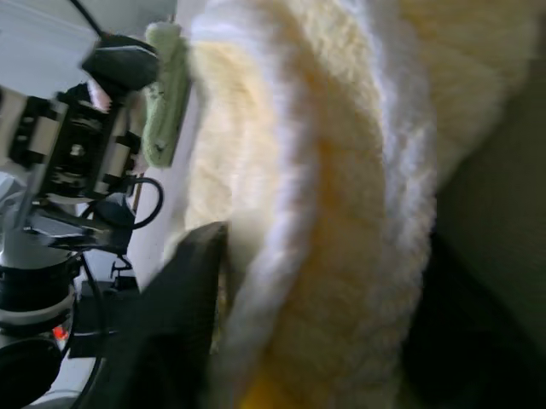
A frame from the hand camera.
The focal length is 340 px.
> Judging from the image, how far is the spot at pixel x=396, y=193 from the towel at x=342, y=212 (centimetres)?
1.1 cm
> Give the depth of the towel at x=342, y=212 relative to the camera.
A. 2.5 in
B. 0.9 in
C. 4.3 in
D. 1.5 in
A. 2.5 in
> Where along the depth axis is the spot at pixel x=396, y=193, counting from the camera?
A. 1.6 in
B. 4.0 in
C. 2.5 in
C. 2.5 in
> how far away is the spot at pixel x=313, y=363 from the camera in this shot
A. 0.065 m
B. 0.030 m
A. 0.065 m
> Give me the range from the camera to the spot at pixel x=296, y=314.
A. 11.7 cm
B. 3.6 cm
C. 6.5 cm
C. 6.5 cm
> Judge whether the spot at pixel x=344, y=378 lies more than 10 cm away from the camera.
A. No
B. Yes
A. No
